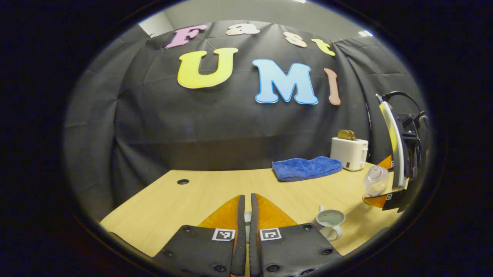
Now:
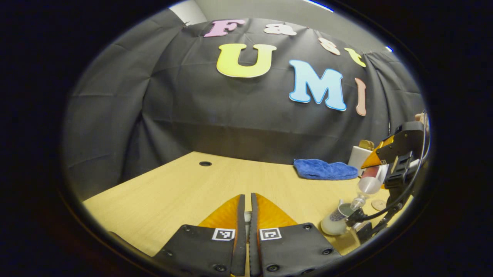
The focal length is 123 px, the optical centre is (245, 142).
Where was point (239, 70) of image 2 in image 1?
[200, 79]
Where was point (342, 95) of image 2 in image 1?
[313, 88]
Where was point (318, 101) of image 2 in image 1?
[287, 99]
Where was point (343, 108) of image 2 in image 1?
[315, 101]
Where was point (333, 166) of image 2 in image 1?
[314, 162]
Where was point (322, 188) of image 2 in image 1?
[305, 189]
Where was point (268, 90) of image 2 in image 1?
[233, 96]
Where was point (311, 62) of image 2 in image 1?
[275, 59]
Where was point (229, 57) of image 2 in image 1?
[189, 67]
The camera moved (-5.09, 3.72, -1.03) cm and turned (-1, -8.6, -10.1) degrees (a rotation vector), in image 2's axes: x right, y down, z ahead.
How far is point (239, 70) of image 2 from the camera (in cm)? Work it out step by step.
Match in image 1: (200, 79)
Lens distortion: too large to triangulate
Depth by eye ≈ 55.4 cm
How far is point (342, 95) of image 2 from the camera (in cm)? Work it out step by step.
Match in image 1: (313, 88)
Lens distortion: too large to triangulate
Depth by eye ≈ 52.9 cm
